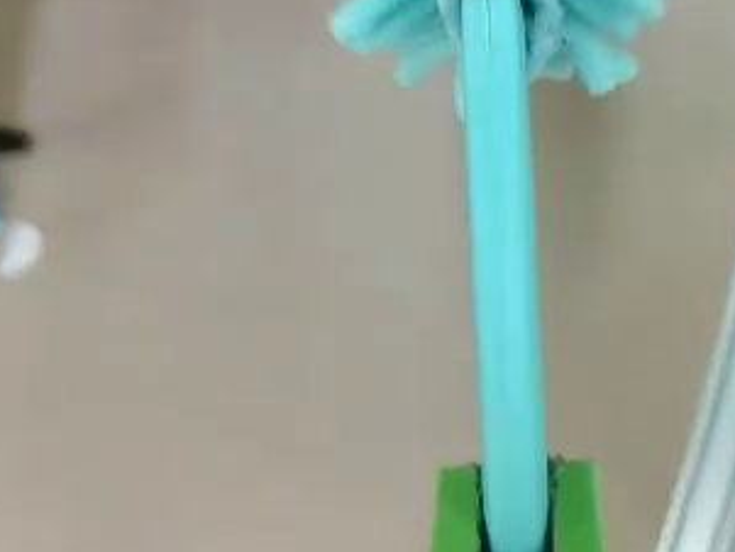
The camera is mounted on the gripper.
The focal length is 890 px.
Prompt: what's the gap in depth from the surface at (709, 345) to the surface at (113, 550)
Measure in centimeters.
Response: The surface at (113, 550) is 8.9 centimetres farther back.

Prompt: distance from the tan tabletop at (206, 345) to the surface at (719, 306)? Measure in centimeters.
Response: Somewhere around 27.6 centimetres.

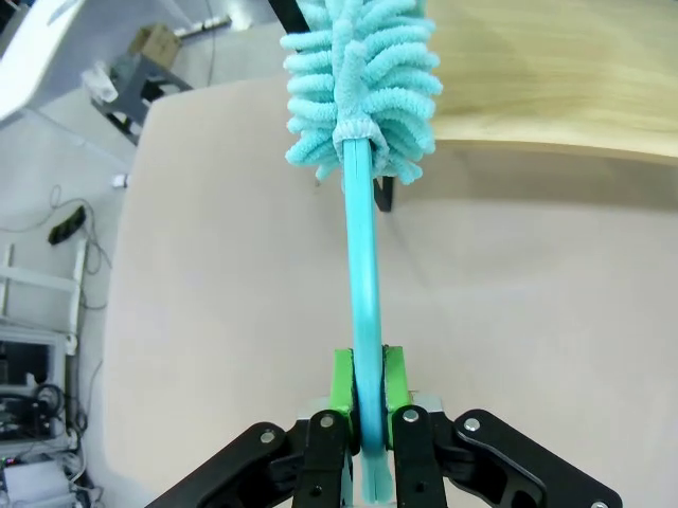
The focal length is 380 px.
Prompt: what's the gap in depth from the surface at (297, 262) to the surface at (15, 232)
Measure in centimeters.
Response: The surface at (15, 232) is 150.1 centimetres farther back.

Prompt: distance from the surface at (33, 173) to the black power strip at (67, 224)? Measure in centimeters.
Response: Somewhere around 80.7 centimetres.

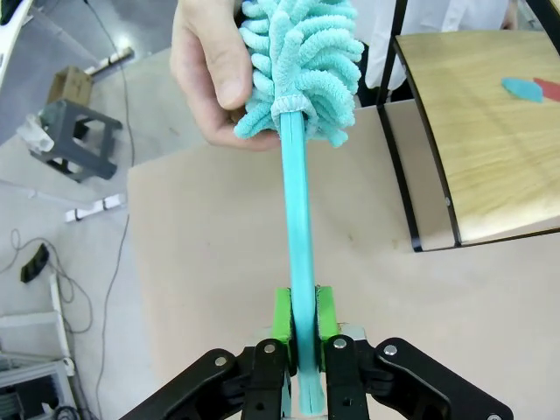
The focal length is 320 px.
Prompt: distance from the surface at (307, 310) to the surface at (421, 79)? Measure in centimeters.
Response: Somewhere around 23.1 centimetres.

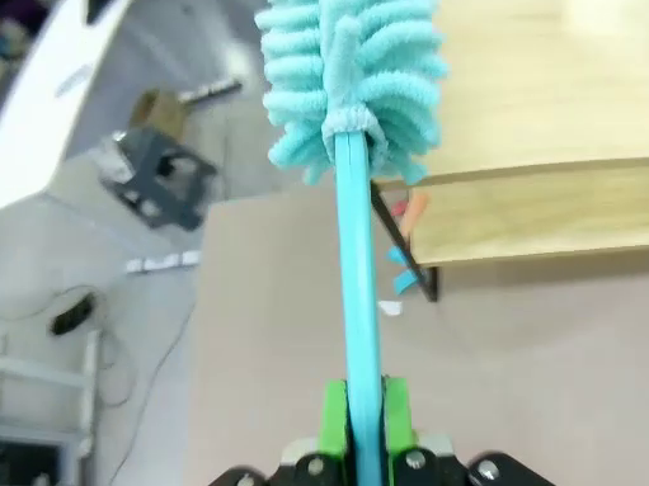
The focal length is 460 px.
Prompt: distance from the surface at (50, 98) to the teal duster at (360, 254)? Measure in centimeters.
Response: Somewhere around 161.3 centimetres.

